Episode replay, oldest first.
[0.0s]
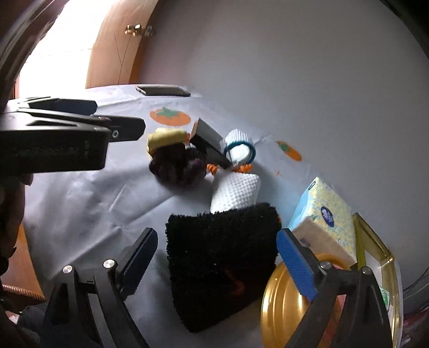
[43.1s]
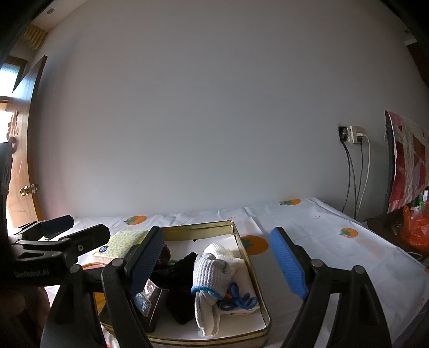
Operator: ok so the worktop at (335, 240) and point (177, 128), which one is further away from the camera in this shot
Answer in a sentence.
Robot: Point (177, 128) is the farther one.
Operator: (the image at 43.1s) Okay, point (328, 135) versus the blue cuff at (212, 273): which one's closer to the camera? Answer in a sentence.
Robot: The nearer one is the blue cuff at (212, 273).
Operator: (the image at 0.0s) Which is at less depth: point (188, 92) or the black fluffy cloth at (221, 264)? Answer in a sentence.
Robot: The black fluffy cloth at (221, 264) is nearer.
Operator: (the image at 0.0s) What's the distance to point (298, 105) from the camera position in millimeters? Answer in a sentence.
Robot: The depth is 413mm.
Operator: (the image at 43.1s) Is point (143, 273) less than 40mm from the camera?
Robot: no
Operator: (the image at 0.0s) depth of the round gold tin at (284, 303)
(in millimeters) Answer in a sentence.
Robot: The round gold tin at (284, 303) sits about 76mm away.
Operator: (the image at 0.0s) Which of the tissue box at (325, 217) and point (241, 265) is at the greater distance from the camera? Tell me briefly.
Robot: The tissue box at (325, 217), I'd say.
